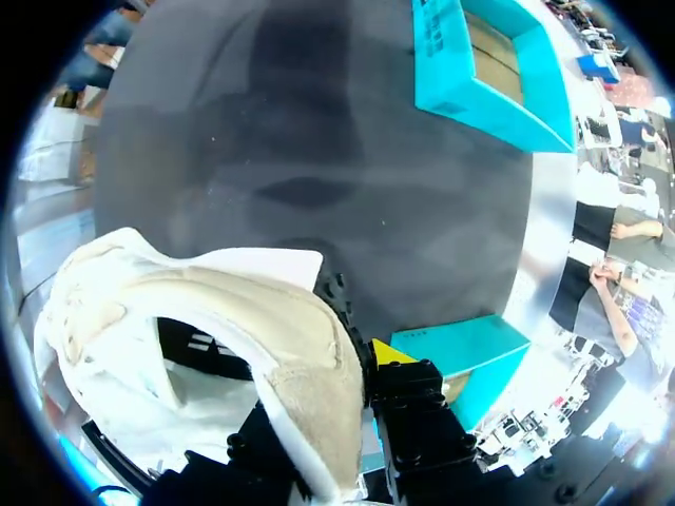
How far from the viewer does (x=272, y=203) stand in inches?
11.69

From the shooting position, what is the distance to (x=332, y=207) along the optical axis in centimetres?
31.7

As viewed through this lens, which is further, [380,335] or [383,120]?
[380,335]

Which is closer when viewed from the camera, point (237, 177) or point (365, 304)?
point (237, 177)

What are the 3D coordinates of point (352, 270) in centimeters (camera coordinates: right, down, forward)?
(0.0, 1.8, 35.5)

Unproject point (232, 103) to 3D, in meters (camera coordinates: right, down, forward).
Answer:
(-0.177, -0.229, 0.231)

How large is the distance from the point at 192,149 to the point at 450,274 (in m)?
0.50

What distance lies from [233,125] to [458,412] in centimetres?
93.6

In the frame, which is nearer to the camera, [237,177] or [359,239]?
[237,177]

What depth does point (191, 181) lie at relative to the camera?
25.6 cm

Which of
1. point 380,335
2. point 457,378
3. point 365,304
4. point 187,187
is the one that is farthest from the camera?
point 457,378

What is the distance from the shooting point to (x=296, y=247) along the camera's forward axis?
12.82 inches

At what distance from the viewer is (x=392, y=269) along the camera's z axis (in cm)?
36.9

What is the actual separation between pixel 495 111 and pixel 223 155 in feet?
1.31

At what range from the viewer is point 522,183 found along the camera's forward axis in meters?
0.37

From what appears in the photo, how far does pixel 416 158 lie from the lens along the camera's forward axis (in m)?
0.32

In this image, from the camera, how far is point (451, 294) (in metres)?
0.42

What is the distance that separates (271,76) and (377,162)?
0.22m

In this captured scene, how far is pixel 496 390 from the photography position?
426 millimetres

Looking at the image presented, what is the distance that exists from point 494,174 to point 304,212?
0.36m

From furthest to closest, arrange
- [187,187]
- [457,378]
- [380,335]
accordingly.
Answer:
[457,378] → [380,335] → [187,187]

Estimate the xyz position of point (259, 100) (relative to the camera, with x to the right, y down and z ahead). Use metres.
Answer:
(-0.134, -0.230, 0.240)

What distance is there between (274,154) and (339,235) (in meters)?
0.15
